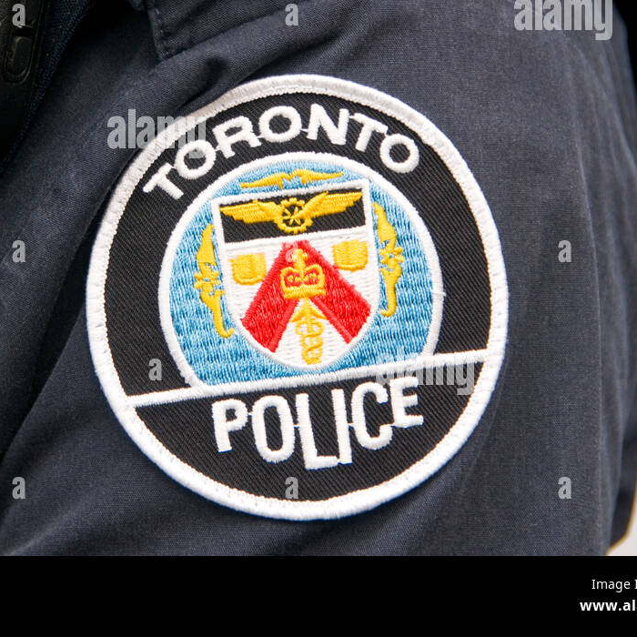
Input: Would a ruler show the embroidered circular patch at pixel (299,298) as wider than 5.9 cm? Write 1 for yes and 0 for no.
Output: 1
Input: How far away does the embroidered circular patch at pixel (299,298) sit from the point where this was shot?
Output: 0.388 m or so.
